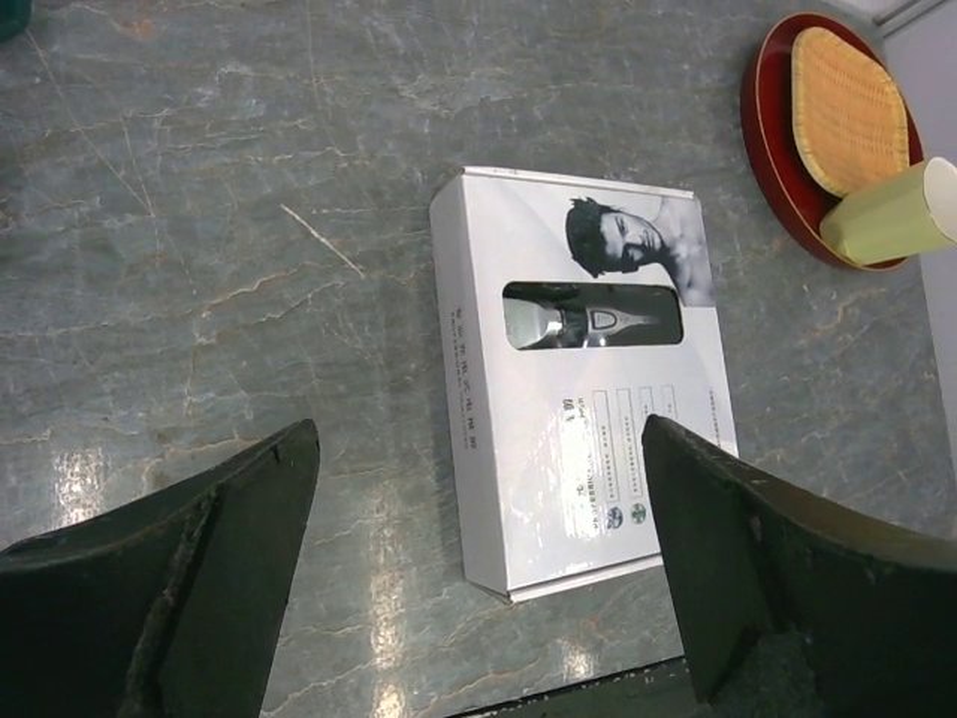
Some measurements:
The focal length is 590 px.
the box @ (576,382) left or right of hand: right
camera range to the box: 38.5 cm
